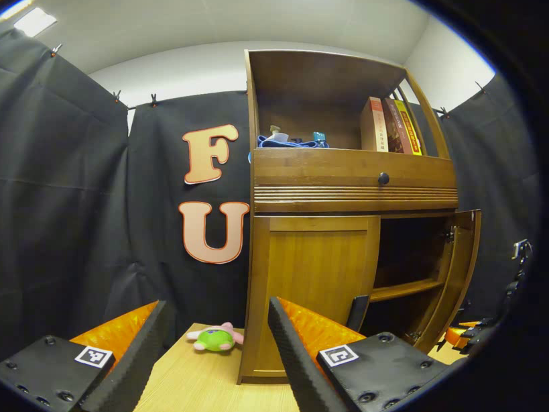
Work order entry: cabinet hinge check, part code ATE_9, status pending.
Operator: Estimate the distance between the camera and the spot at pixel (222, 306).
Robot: 889 mm.
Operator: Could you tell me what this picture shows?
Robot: A fisheye view past two gripper fingers shows a wooden cabinet with books on its shelf and one lower door open, a plush toy beside it, and dark curtains bearing the letters F and U behind.
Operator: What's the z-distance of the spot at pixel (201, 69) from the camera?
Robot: 1152 mm.
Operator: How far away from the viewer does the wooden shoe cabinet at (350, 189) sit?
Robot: 429 mm.
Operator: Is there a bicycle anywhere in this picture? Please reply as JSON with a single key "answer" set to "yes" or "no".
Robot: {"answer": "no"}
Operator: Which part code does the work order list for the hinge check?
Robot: ATE_9
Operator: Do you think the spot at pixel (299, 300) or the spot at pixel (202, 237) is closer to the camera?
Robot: The spot at pixel (299, 300).
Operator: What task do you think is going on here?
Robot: A gripper seems to be approaching a wooden cabinet, perhaps to open or close its door or handle something in it.
